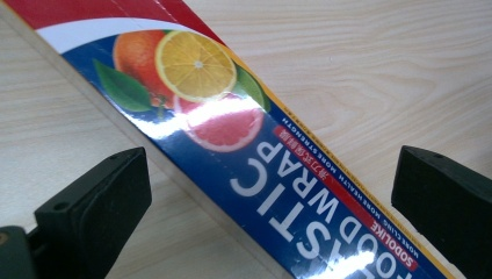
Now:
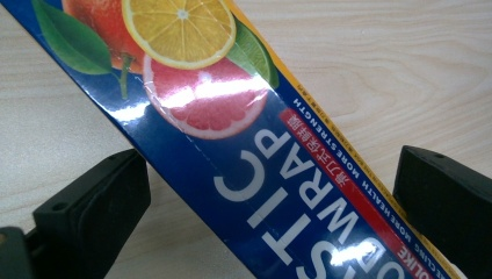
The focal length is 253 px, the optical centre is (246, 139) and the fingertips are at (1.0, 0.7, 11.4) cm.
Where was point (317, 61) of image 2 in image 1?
[296, 85]
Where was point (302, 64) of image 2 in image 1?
[284, 89]
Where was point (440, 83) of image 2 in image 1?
[398, 95]
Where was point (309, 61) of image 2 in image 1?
[290, 85]
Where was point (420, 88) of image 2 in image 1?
[383, 101]
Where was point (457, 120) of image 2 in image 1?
[417, 124]
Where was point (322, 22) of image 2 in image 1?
[297, 54]
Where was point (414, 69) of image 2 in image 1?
[376, 85]
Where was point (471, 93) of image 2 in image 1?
[425, 102]
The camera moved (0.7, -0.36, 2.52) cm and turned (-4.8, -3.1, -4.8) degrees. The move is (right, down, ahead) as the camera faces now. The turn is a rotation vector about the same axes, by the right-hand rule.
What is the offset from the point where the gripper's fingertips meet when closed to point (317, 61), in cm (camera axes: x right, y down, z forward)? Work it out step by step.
Match in image 1: (296, 85)
Lens distortion: small
With the camera's turn undone = (296, 85) rotated by (4.8, 3.1, 4.8) degrees = (317, 67)
Disparity in y = 67 - 61 = 6 px, too small to triangulate
Depth by eye ~ 14.7 cm
Right of the camera = (x - centre x) * depth / focal length = (317 - 246) * 14.7 / 253 = 4.1 cm
Down from the camera = (y - centre y) * depth / focal length = (61 - 139) * 14.7 / 253 = -4.5 cm
From the fingertips = (right, down, depth) - fingertips = (4.1, -4.5, 14.7) - (1.0, 0.7, 11.4) = (3.1, -5.2, 3.3) cm
Between the fingers? no
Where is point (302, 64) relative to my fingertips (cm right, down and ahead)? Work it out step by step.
Match in image 1: (284, 89)
Lens distortion: small
With the camera's turn undone = (284, 89) rotated by (4.8, 3.1, 4.8) degrees = (304, 70)
Disparity in y = 70 - 64 = 6 px, too small to triangulate
Depth by eye ~ 14.4 cm
Right of the camera = (x - centre x) * depth / focal length = (302 - 246) * 14.4 / 253 = 3.2 cm
Down from the camera = (y - centre y) * depth / focal length = (64 - 139) * 14.4 / 253 = -4.3 cm
From the fingertips = (right, down, depth) - fingertips = (3.2, -4.3, 14.4) - (1.0, 0.7, 11.4) = (2.2, -5.0, 3.0) cm
Between the fingers? no
